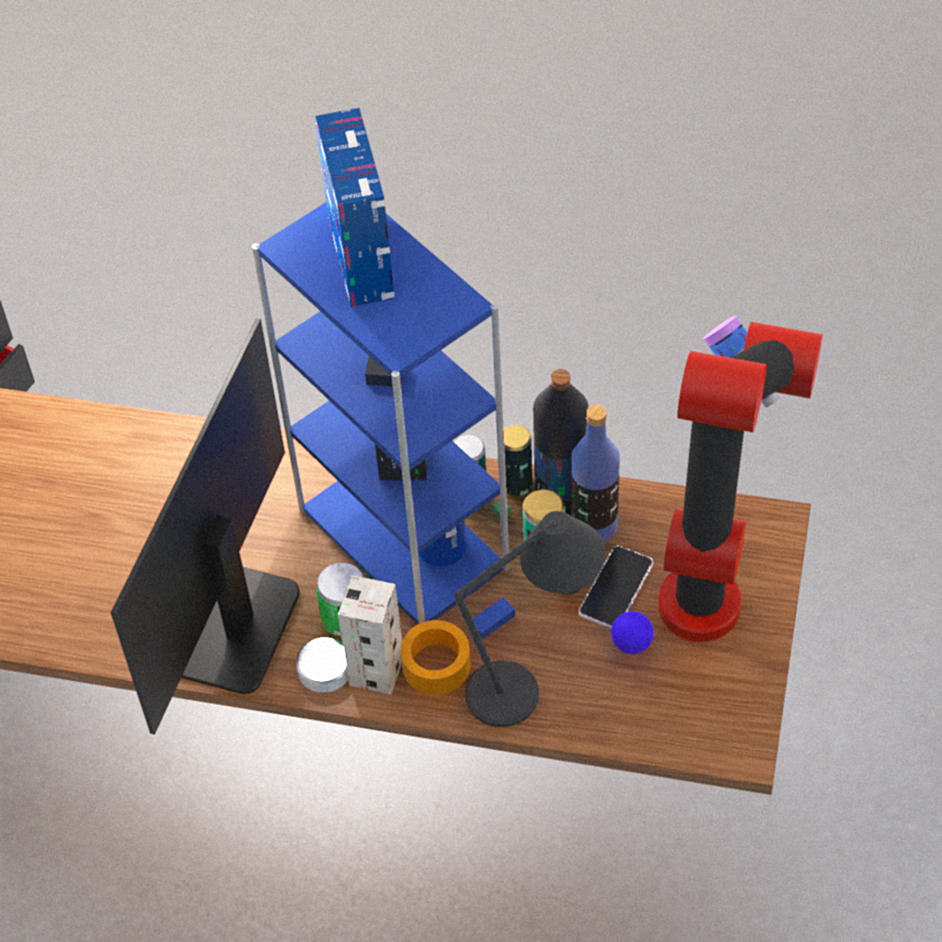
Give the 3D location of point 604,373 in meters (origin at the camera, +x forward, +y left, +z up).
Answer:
(4.600, -0.291, 0.213)

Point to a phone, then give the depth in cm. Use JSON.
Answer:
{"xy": [615, 586], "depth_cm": 338.0}

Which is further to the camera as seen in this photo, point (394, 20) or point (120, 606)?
point (394, 20)

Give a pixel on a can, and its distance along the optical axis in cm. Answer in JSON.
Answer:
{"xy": [518, 460], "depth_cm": 341.6}

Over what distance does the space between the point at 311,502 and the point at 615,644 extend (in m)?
0.573

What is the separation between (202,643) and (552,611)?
1.834 ft

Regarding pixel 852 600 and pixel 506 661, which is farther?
pixel 852 600

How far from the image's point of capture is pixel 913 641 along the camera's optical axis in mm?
4170

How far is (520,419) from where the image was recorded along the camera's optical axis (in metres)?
4.534

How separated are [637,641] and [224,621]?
0.645m

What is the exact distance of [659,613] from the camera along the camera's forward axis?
3.345 m

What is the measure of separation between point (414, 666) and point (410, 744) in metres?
0.849

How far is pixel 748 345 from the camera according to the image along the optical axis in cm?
309.7

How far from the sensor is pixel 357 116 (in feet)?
9.294

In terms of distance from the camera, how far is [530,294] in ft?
15.560

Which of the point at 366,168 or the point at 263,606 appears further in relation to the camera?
the point at 263,606

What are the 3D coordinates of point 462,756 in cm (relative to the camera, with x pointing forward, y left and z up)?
(405.7, 1.7, -55.0)

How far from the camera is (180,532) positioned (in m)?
3.027

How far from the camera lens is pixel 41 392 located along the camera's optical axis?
15.186ft
